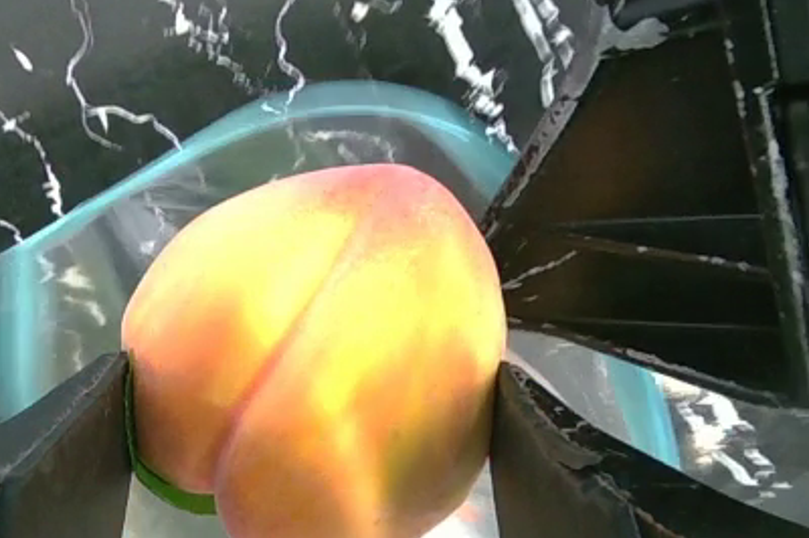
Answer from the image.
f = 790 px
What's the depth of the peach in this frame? About 12.3 centimetres.
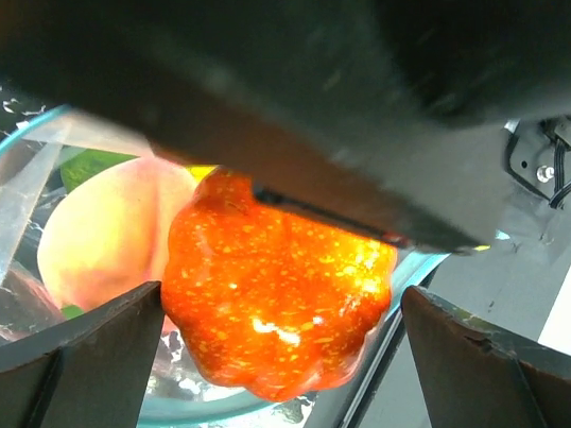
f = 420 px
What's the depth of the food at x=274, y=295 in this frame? About 11.1 centimetres.
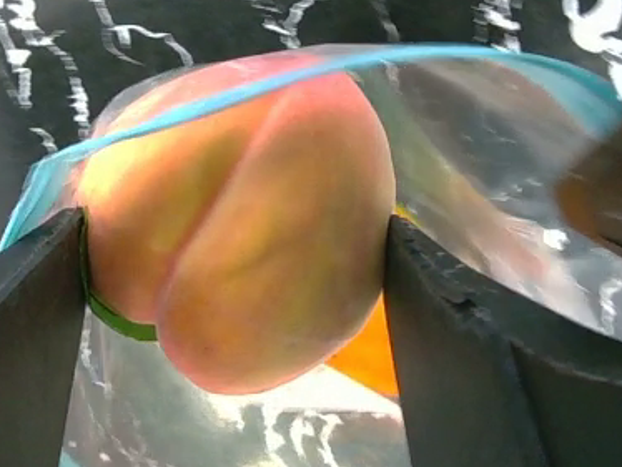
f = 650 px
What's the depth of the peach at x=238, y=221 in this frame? About 12.2 centimetres.
